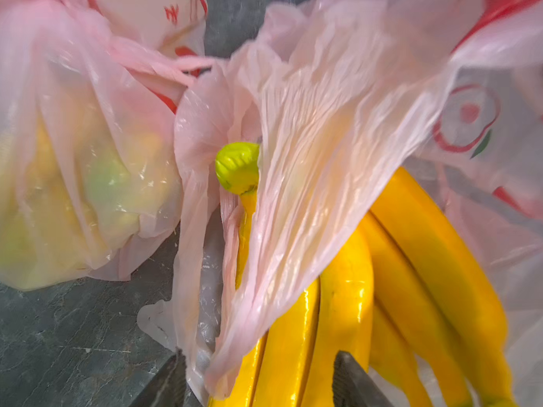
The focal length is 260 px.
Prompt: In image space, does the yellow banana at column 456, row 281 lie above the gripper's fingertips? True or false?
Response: true

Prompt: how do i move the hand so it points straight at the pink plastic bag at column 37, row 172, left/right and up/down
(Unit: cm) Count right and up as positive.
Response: (-12.2, +4.6)

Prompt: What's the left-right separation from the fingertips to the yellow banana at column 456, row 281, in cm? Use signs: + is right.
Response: +8.7

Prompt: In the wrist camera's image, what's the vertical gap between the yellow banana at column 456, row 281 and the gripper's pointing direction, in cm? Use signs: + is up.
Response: +1.4

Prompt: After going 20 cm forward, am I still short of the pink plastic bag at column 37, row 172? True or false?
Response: false

